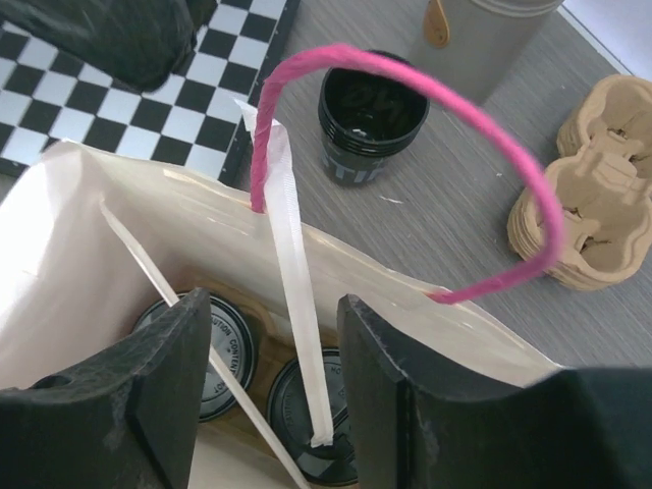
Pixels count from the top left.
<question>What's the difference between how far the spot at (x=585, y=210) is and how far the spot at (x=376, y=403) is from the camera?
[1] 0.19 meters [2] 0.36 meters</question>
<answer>2</answer>
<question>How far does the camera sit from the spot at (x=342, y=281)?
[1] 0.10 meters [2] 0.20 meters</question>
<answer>2</answer>
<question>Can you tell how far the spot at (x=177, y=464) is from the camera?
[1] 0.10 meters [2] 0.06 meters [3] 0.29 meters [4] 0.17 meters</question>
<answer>1</answer>
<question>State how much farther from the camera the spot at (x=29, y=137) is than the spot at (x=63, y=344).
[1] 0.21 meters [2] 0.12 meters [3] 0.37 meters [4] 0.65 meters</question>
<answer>1</answer>
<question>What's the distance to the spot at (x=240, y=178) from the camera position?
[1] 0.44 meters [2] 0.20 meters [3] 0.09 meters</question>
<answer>1</answer>
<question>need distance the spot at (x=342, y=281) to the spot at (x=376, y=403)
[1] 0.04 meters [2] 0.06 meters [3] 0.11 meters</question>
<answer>3</answer>
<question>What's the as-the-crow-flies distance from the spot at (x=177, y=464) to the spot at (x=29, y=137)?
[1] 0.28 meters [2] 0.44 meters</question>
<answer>2</answer>
